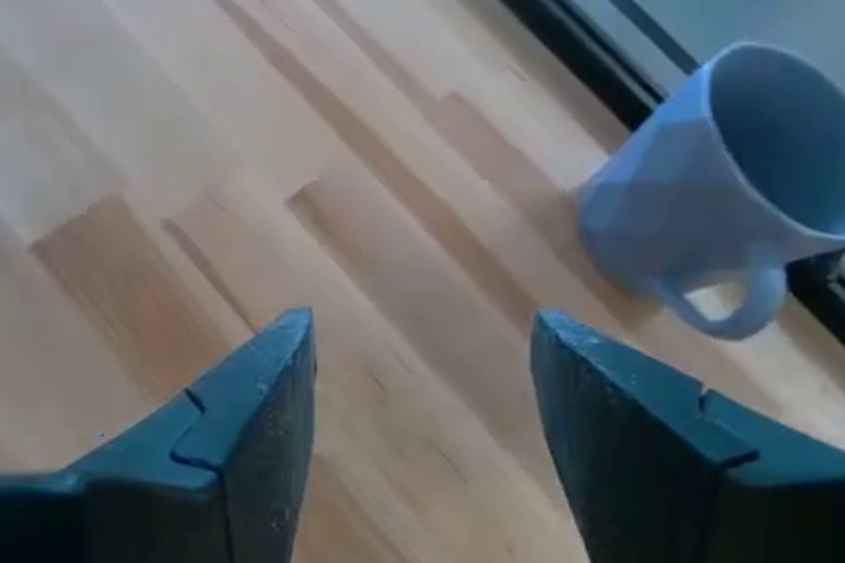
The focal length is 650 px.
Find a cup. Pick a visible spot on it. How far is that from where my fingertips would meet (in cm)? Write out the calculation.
Where the fingertips would meet: pixel (433, 333), depth: about 10.9 cm
Cup: pixel (741, 189), depth: about 22.8 cm
Forward = object depth - fingertip depth = 22.8 - 10.9 = 11.9 cm
Right of the fingertips: about 12.1 cm
Down from the fingertips: about -3.0 cm
Distance = sqrt(forward^2 + right^2 + down^2) = sqrt(11.9^2 + 12.1^2 + (-3.0)^2) = 17.2 cm
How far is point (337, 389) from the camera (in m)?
0.255
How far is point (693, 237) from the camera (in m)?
0.256
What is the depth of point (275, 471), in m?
0.077
